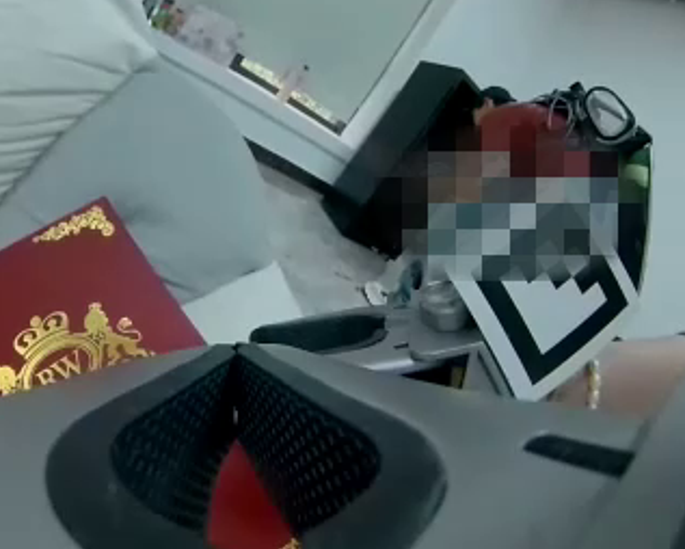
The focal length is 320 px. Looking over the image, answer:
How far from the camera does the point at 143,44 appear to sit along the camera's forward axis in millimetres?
251

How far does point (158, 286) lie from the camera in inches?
7.69

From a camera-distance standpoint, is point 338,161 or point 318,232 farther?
point 338,161

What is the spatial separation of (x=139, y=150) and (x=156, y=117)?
0.144 ft

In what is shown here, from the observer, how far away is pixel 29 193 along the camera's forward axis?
199mm

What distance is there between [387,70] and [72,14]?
2346mm

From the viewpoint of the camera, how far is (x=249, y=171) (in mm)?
341

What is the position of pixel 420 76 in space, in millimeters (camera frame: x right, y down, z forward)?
(509, -1086, 1717)

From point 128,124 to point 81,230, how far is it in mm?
134

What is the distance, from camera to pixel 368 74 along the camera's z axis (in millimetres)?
2068

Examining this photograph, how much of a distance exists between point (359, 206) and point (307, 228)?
345 millimetres

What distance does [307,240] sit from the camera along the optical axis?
157.0 centimetres

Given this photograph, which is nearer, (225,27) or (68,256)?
(68,256)

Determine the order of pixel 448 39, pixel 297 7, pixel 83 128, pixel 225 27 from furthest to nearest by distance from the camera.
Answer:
1. pixel 448 39
2. pixel 297 7
3. pixel 225 27
4. pixel 83 128

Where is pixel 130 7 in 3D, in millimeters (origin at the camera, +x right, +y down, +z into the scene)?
(-216, -288, 226)

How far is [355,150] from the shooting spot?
217.0cm

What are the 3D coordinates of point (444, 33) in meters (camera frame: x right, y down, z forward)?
(0.789, -1.522, 1.879)

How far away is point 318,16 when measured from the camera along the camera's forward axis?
5.436 ft

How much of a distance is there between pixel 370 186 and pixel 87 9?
5.563 ft

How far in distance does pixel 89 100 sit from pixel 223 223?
18.8 centimetres

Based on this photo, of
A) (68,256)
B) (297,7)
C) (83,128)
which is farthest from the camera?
(297,7)

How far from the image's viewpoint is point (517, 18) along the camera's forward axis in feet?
6.65
